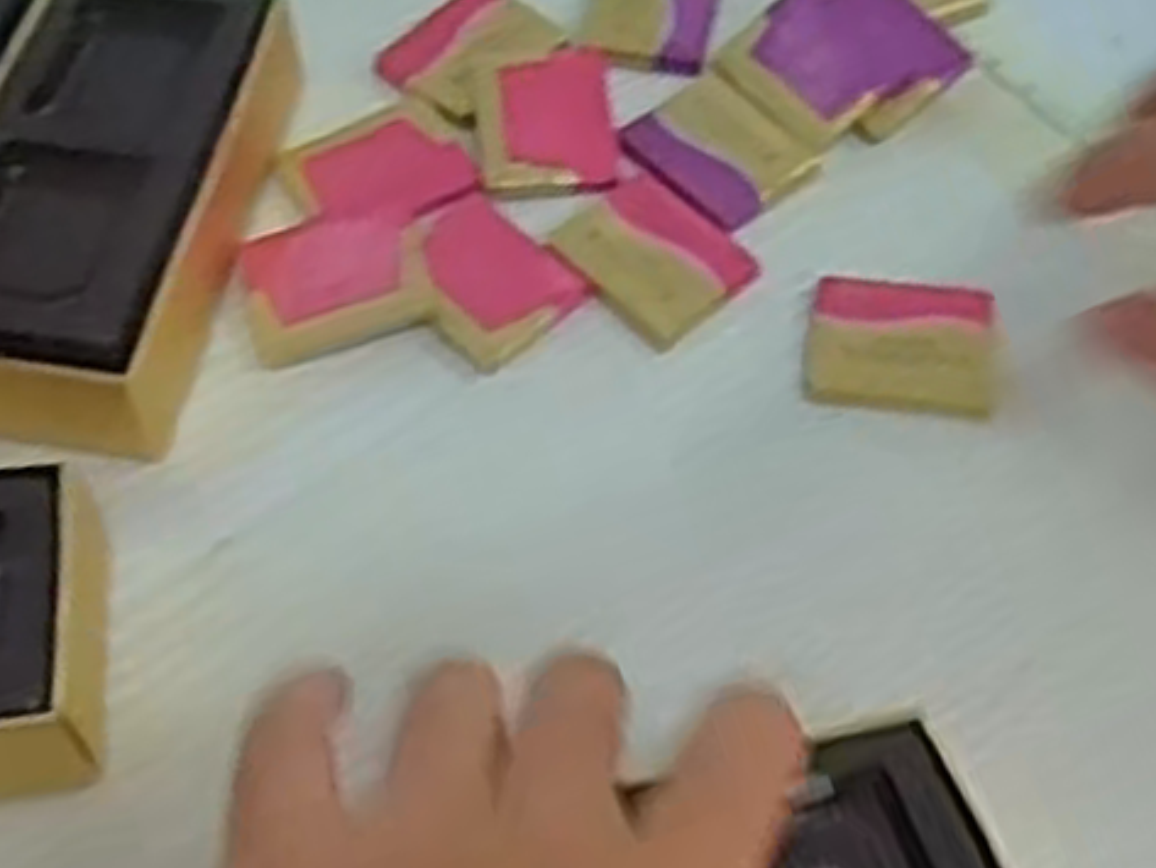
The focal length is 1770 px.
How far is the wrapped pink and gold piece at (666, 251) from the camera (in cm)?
40.2
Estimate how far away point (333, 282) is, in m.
0.393
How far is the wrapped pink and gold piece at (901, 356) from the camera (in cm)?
38.7
